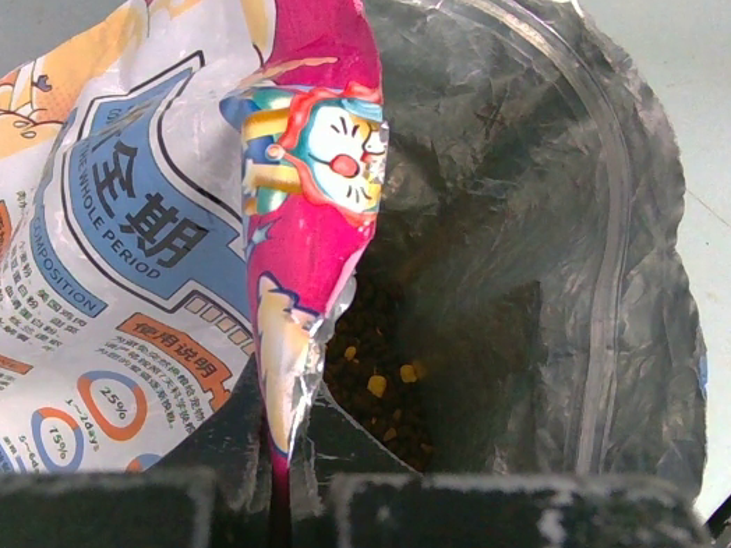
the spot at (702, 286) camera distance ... 365 millimeters.
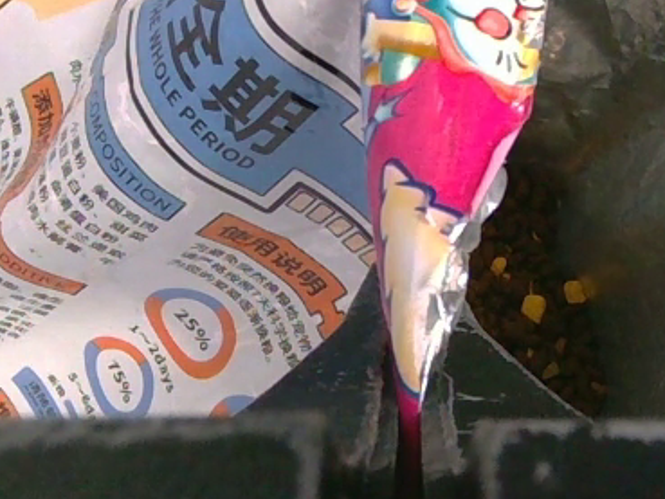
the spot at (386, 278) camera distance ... 94 millimeters.
